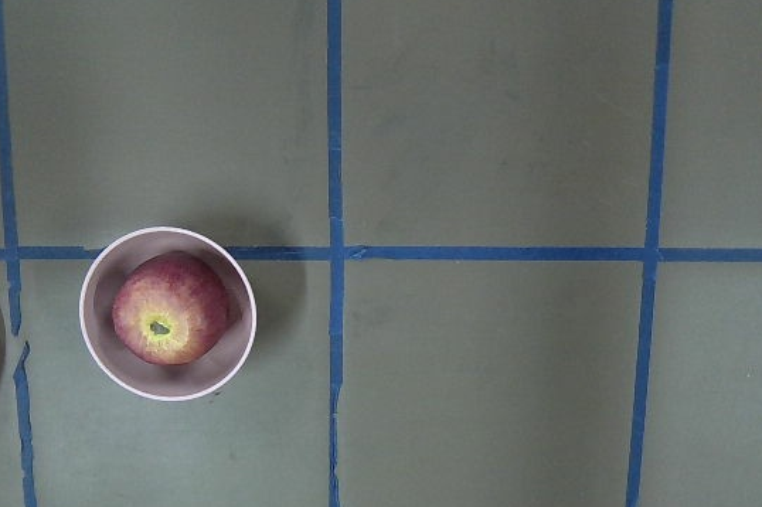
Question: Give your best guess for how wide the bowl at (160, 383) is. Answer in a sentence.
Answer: To fit around the bowl at (160, 383), the fingers should spread 4.7 inches.

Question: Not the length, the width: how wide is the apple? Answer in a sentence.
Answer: A gripper closing on the apple needs an opening of about 3.0 inches.

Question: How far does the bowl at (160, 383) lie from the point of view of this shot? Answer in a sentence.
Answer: The distance from the camera to the bowl at (160, 383) is 18.7 inches.

